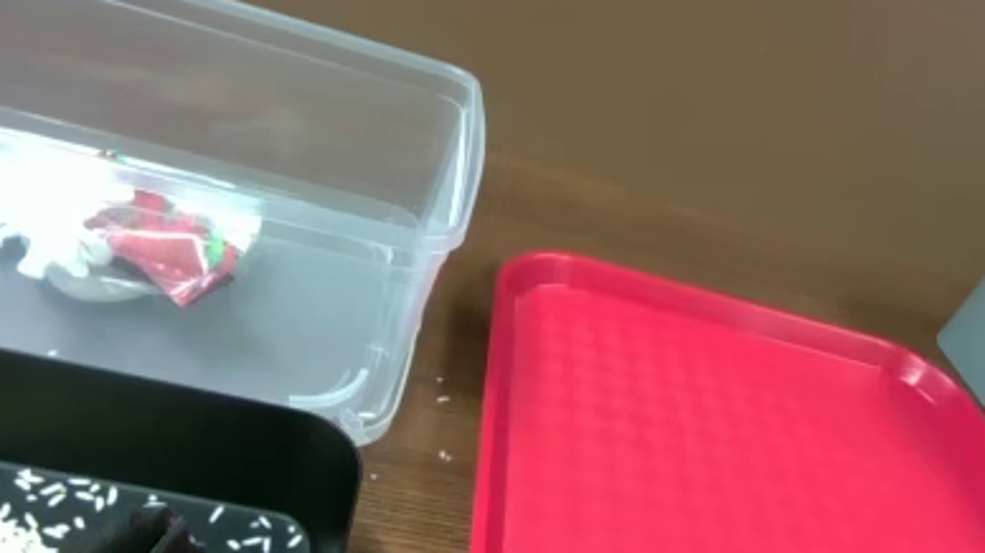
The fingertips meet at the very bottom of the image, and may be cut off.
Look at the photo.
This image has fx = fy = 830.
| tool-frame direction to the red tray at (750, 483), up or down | down |
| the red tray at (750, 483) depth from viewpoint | 38.8 cm |
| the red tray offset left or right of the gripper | 7.2 cm right |
